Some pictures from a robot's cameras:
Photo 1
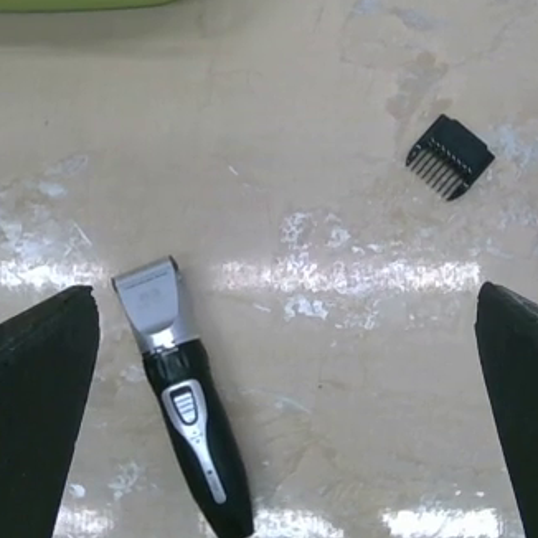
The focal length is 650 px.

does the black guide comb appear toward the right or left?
right
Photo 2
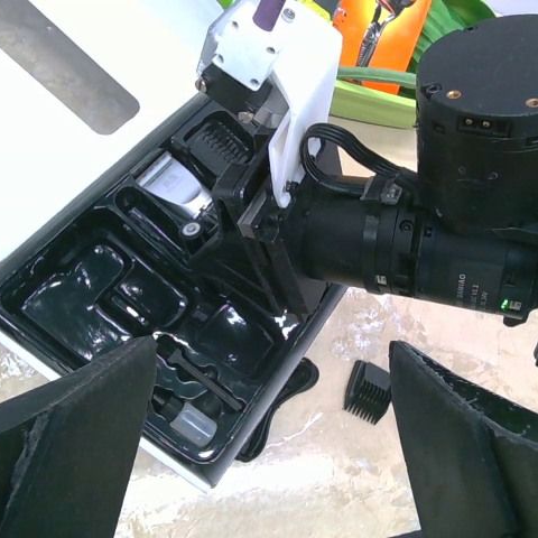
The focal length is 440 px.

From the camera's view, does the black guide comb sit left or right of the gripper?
right
